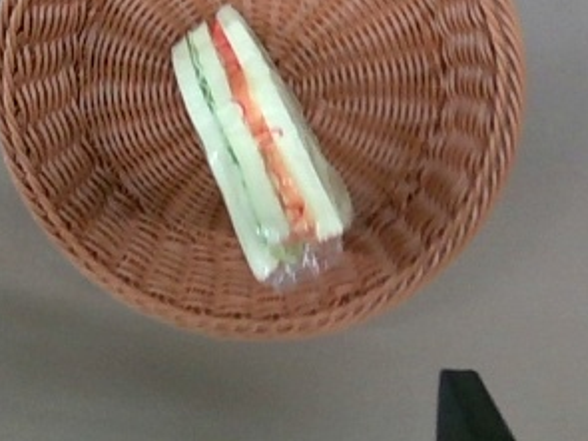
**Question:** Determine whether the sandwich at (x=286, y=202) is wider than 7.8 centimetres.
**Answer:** No

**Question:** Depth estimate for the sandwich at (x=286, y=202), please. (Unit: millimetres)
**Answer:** 377

